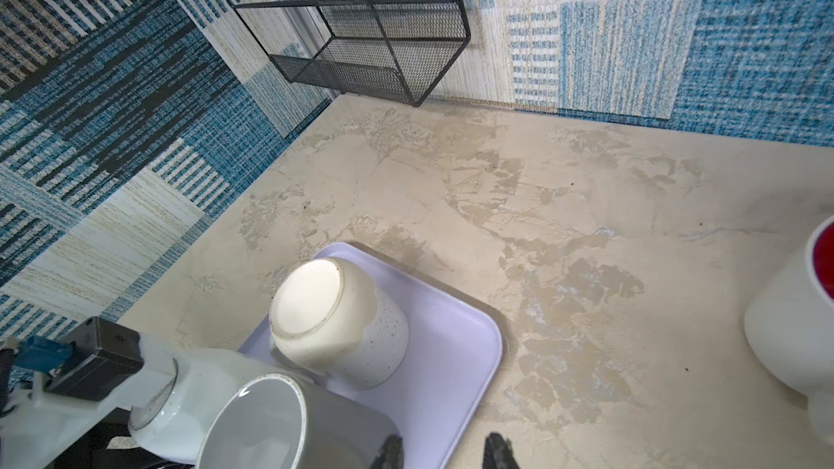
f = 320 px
[request] Alignment check: must the white six-sided mug at 291,446 move left or right in the picture to be in line with the fixed gripper?
[reply] Right
[request] As the image shows it, is the tray at 431,395 left or right of the white six-sided mug at 291,446?
[reply] Right
[request] Should the gripper move right or left so that it ends up farther from the cream mug at 337,321?
[reply] Right
